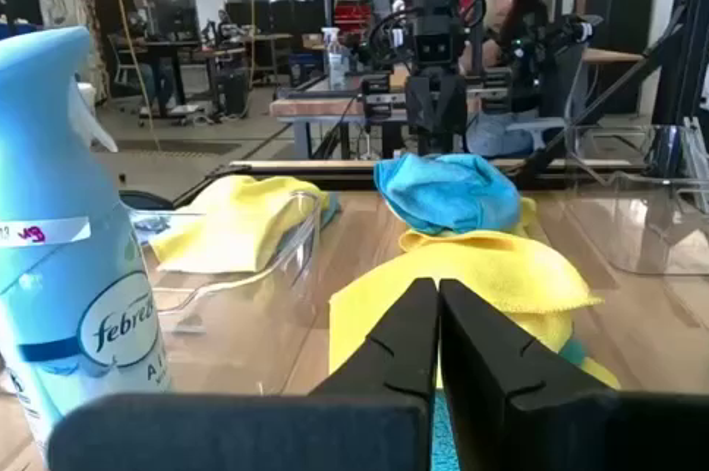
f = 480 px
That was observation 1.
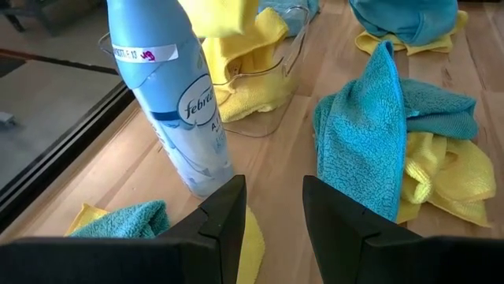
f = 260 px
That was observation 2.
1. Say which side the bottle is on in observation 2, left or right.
left
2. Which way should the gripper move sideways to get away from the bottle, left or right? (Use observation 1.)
right
